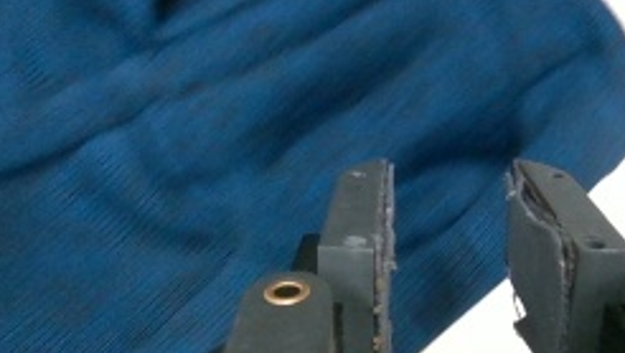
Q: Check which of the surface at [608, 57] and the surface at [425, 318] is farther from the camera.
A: the surface at [608, 57]
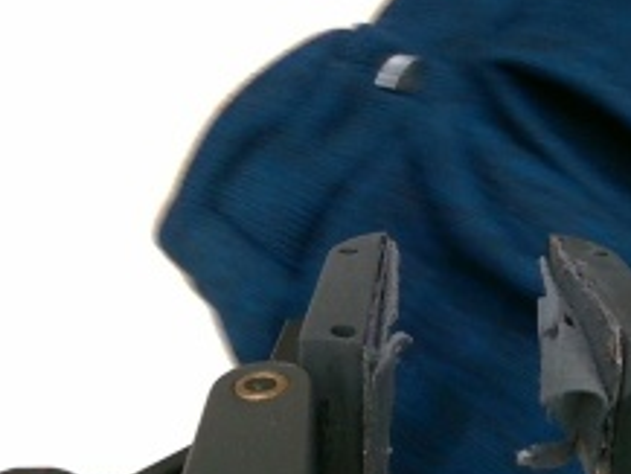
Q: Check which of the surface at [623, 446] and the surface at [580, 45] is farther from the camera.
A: the surface at [580, 45]
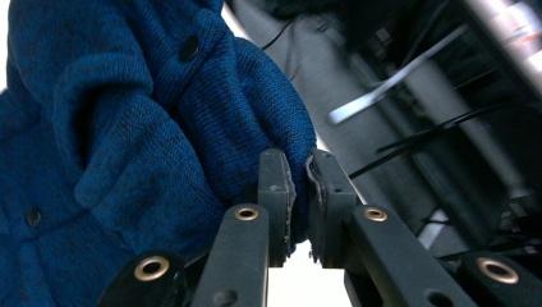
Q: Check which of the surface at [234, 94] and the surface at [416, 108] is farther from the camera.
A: the surface at [416, 108]
